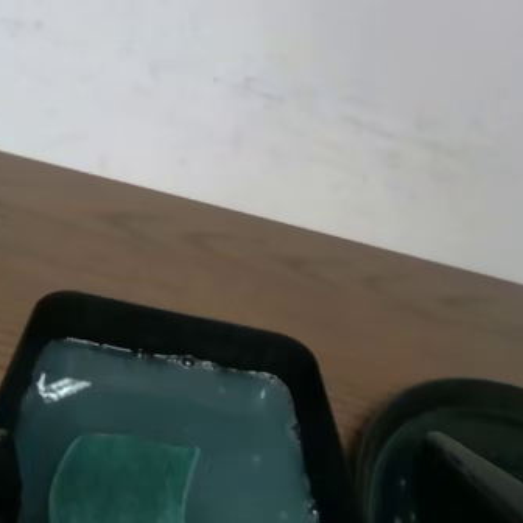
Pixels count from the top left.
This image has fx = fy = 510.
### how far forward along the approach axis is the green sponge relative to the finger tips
That'd be 10.4 cm.

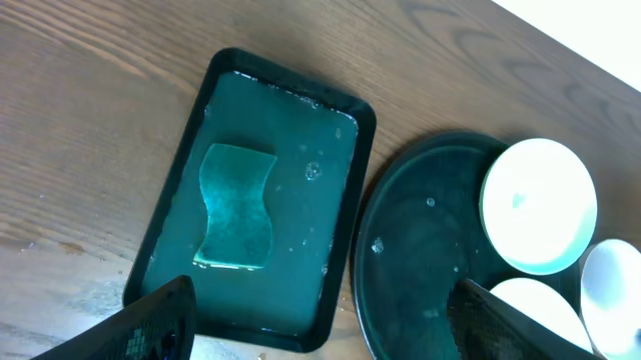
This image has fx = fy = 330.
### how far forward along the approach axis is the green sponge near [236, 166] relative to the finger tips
That'd be 22.0 cm.

